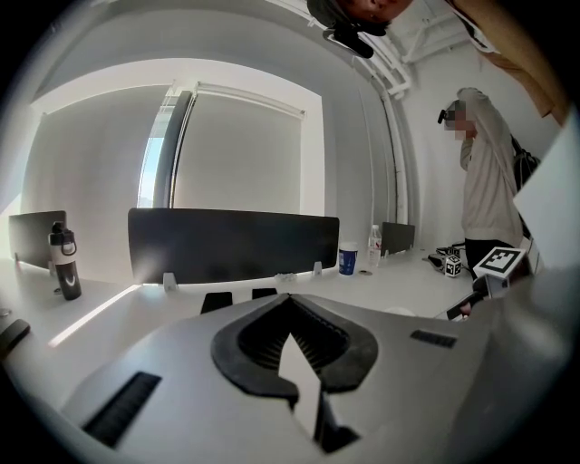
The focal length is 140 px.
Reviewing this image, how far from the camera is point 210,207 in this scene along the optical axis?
0.584m

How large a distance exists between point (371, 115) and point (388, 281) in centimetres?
141.9

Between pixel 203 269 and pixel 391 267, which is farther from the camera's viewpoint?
pixel 391 267

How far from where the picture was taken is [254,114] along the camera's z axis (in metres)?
0.632

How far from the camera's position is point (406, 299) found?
0.335 meters

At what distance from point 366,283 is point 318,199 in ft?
1.480

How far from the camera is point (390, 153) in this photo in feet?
3.637

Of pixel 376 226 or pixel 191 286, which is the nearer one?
pixel 191 286

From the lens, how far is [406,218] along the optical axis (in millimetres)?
1103

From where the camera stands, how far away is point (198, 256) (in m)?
0.361

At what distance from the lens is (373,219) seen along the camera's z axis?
944mm

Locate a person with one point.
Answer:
(489,196)

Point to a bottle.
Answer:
(62, 264)

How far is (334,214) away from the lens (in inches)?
27.23

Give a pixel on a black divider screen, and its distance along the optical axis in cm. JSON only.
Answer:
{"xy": [230, 245], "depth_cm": 40.3}

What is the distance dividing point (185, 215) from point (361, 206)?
3.109 feet

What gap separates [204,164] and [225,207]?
232 mm

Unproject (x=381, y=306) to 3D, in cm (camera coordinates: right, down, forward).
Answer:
(26.7, 21.9, 31.9)

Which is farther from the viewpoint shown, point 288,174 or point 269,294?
point 288,174

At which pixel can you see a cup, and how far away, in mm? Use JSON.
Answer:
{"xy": [349, 257], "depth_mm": 521}

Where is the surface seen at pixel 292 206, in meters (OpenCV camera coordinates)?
(0.023, -0.145, 0.790)
